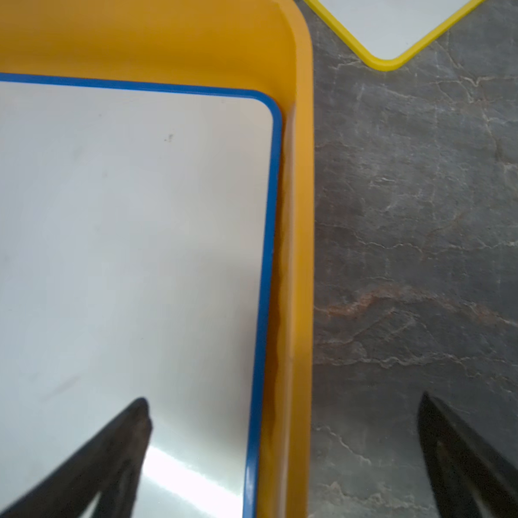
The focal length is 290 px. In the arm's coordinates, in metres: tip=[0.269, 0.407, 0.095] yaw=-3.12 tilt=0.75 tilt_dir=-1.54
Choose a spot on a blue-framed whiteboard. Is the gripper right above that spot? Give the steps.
Blue-framed whiteboard: at (68, 223)
Where the gripper would land: (284, 386)
Gap right in the picture: about -0.131 m
Gap up in the picture: about 0.086 m
Picture right, in the arm's axes = (cos(yaw), sin(yaw)) = (cos(-3.12), sin(-3.12)) = (-1.000, -0.022)
Picture up, in the arm's axes = (-sin(yaw), cos(yaw)) = (0.022, -1.000)
Move = gap right * picture right + gap up * picture up = -0.131 * (-1.000, -0.022) + 0.086 * (0.022, -1.000) = (0.133, -0.083) m
New position = tip + move = (0.269, 0.407) + (0.133, -0.083) = (0.402, 0.324) m
Distance to move = sqrt(0.133^2 + (-0.083)^2) = 0.157 m
Lined up (within 0.02 m)? 0.157 >= 0.02, so no
